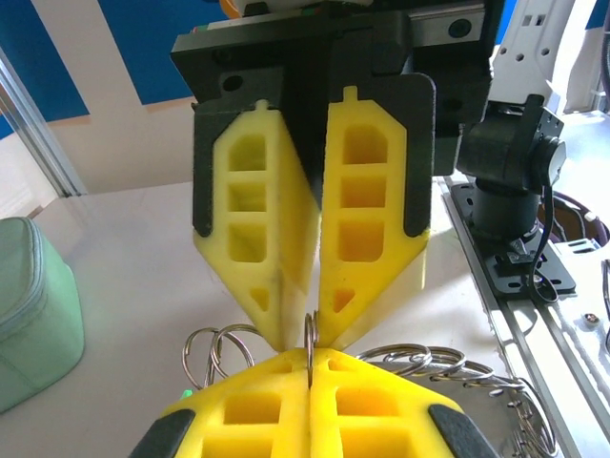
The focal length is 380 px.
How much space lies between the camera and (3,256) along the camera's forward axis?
39.8cm

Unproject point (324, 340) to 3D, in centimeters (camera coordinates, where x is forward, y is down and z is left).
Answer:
(8.9, 2.6, -0.4)

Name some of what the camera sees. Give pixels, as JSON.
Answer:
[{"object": "jagged keyring", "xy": [457, 370]}, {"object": "thin ring", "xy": [310, 336]}]

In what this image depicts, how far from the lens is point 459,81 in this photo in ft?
0.382

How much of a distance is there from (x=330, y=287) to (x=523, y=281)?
33.0 centimetres

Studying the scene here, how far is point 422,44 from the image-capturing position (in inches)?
4.29

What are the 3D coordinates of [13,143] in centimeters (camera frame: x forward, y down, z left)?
(70.2, -16.1, 55.2)

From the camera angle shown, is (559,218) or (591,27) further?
(591,27)

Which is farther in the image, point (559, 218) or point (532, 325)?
point (559, 218)

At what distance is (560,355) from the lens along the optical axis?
29.3 centimetres

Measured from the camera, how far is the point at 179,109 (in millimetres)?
692

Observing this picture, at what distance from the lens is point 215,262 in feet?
0.320

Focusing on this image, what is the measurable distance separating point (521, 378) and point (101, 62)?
29.98 inches

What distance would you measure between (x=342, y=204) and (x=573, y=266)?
0.371m

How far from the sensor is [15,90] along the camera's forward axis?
683mm

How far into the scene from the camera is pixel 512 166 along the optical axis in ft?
1.047

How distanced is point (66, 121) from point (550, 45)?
793 millimetres

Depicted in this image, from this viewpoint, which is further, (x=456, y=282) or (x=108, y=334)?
(x=108, y=334)
